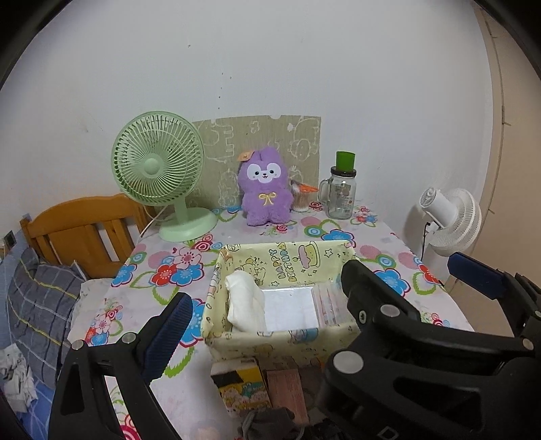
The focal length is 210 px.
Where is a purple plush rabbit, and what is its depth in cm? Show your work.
Position in the image: (265, 191)
Edges: (240, 191), (290, 182)
Size in the image = √((290 − 240)² + (191 − 182)²) = 51 px
Real size ≈ 13.7 cm
Depth = focal length × real size / size in the image = 210 × 13.7 / 51 = 56.4 cm
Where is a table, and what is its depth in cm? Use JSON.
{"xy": [382, 267], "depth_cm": 39.1}
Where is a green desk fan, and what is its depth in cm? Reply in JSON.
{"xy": [159, 169], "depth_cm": 35.7}
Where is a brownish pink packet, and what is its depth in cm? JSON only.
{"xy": [286, 389], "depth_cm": 19.8}
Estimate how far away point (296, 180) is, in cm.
64.9
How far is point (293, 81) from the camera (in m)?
0.481
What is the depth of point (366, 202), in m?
0.715
